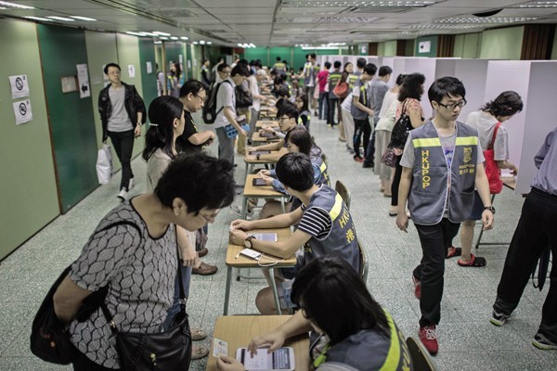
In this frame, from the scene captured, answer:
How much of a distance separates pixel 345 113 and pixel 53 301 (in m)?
7.35

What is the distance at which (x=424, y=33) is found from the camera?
1039 centimetres

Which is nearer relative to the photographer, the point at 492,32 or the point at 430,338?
the point at 430,338

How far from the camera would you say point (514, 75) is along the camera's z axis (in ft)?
16.1

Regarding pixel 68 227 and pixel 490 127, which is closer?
pixel 490 127

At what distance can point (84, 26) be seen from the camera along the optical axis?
5.74 metres

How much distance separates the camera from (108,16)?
4.38 metres

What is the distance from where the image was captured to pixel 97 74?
6.39m

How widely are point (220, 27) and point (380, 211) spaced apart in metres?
3.84

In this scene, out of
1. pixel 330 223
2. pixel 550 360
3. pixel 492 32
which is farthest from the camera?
pixel 492 32

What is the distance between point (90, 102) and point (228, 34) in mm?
4136

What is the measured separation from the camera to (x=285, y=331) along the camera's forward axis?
5.68 feet

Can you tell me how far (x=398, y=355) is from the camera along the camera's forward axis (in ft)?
4.31

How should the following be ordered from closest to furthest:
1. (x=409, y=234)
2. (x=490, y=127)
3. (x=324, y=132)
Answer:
(x=490, y=127) < (x=409, y=234) < (x=324, y=132)

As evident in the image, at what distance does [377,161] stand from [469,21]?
2.58 meters

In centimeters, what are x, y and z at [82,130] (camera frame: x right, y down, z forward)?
(-260, -73, 590)

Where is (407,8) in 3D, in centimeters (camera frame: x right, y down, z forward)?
(135, -186, 469)

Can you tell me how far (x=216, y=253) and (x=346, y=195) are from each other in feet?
5.43

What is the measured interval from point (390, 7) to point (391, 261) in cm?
258

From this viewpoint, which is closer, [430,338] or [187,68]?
[430,338]

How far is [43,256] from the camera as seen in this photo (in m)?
4.21

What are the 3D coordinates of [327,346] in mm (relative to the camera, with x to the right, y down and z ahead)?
(153, 504, 1396)

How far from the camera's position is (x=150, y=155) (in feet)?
8.47
